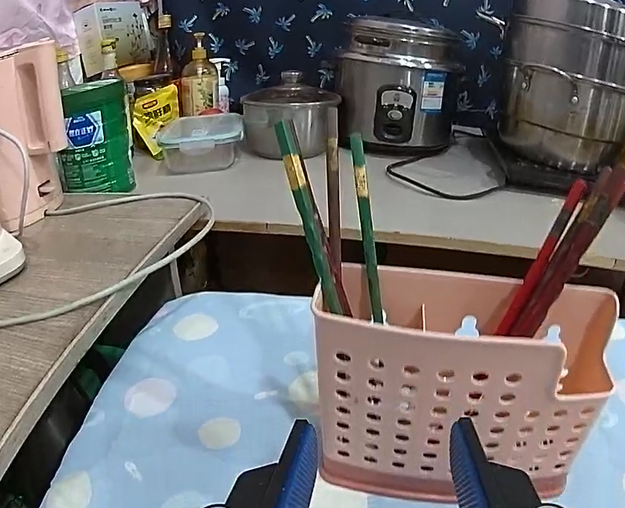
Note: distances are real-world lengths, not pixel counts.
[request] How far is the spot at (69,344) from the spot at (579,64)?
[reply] approx 77.9 centimetres
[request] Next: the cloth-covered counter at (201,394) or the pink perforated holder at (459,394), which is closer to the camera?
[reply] The pink perforated holder.
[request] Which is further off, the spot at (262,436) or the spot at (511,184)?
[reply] The spot at (511,184), it's more distant.
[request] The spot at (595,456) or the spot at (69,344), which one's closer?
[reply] The closer one is the spot at (595,456).
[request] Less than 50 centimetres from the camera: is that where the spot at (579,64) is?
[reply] No.
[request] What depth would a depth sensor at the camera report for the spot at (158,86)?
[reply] 86.7 centimetres or so.
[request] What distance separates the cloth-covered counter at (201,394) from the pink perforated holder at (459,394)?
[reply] Roughly 23.3 centimetres.
